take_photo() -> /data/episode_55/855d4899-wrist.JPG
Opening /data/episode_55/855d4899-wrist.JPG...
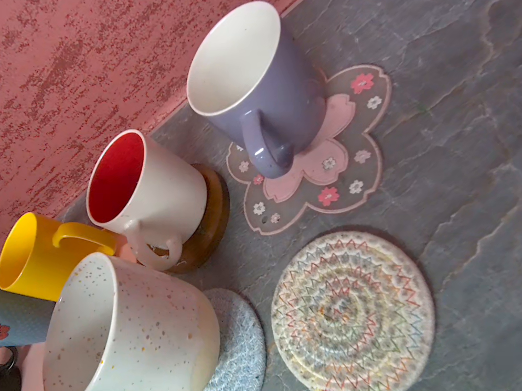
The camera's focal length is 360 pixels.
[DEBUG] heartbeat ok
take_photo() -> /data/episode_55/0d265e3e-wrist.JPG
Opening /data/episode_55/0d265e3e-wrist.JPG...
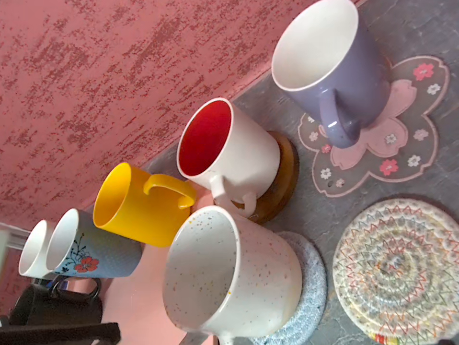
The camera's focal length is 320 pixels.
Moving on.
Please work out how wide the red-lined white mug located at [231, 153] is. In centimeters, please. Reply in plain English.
My estimate is 7.7 cm.
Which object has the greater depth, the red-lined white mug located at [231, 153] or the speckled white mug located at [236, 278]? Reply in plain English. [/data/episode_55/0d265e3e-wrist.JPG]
The red-lined white mug.
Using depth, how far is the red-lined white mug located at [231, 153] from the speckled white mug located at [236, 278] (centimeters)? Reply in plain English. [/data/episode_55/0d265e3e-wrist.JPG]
Roughly 11.9 cm in a straight line.
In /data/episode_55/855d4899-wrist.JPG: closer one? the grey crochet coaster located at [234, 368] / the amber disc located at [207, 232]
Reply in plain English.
The closer one is the grey crochet coaster.
